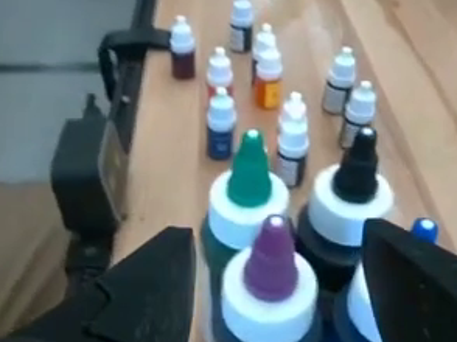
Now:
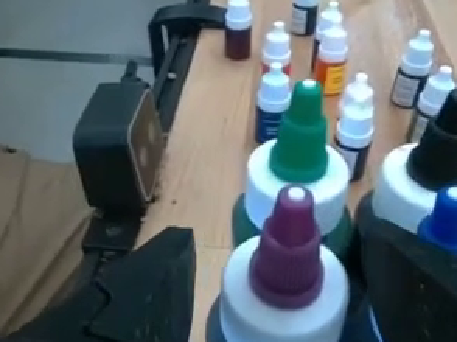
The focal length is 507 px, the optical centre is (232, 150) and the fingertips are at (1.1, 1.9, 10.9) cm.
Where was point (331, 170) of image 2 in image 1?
[274, 192]
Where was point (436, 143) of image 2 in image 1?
[350, 169]
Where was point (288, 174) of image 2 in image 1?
[242, 201]
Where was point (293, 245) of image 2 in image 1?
[276, 256]
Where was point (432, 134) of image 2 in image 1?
[347, 162]
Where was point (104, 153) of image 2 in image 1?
[79, 184]
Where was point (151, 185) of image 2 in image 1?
[121, 206]
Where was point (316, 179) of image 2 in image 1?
[264, 202]
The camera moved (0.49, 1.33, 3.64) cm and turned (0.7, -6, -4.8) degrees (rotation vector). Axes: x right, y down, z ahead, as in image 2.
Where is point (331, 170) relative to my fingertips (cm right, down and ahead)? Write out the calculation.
Same point in image 1: (274, 192)
Lens distortion: small
Without the rotation = (274, 192) rotated by (-0.7, 6, 4.8) degrees = (324, 205)
Disparity in y = 205 - 170 = 35 px
Pixels from centre = 205 - 150 = 55 px
Depth = (focal length * move down - pixels from centre * move ahead) / disparity = (507 * 1.33 - 55 * 3.64) / 35 = (674.31 - 200.2) / 35 = 474.11 / 35 = 13.5 cm
Right of the camera = (x - centre x) * depth / focal length = (331 - 232) * 13.5 / 507 = 2.6 cm
Down from the camera = (y - centre y) * depth / focal length = (170 - 150) * 13.5 / 507 = 0.5 cm
Offset = (right, down, depth) - fingertips = (2.6, 0.5, 13.5) - (1.1, 1.9, 10.9) = (1.5, -1.4, 2.6) cm
Between the fingers? no
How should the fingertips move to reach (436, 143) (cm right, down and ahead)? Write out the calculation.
Same point in image 1: (350, 169)
Lens distortion: small
Without the rotation = (350, 169) rotated by (-0.7, 6, 4.8) degrees = (405, 188)
Disparity in y = 188 - 143 = 45 px
Pixels from centre = 188 - 150 = 38 px
Depth = (focal length * move down - pixels from centre * move ahead) / disparity = (507 * 1.33 - 38 * 3.64) / 45 = (674.31 - 138.32) / 45 = 535.99 / 45 = 11.9 cm
Right of the camera = (x - centre x) * depth / focal length = (436 - 232) * 11.9 / 507 = 4.8 cm
Down from the camera = (y - centre y) * depth / focal length = (143 - 150) * 11.9 / 507 = -0.2 cm
Offset = (right, down, depth) - fingertips = (4.8, -0.2, 11.9) - (1.1, 1.9, 10.9) = (3.7, -2.1, 1.0) cm
Between the fingers? no
